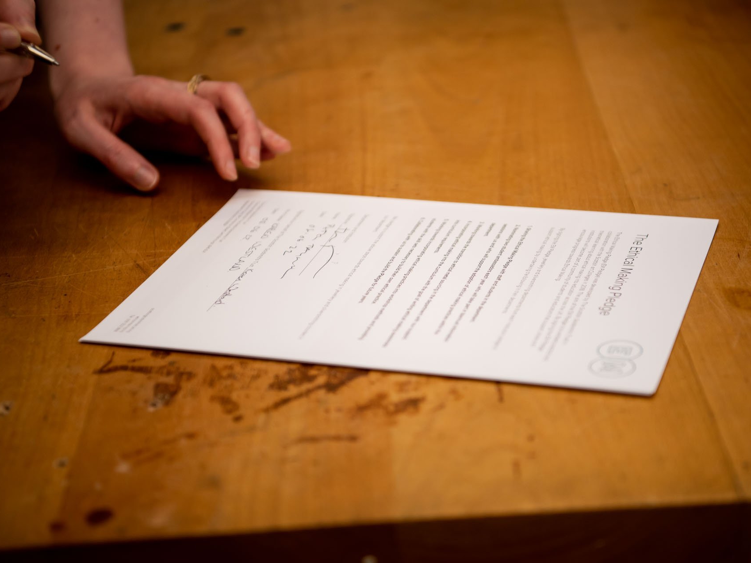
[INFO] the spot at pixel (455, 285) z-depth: 508 mm
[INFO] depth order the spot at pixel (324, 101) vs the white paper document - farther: the spot at pixel (324, 101)
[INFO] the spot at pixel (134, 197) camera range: 618 mm
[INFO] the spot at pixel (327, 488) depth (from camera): 415 mm
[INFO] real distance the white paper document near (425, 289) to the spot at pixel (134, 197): 218 mm
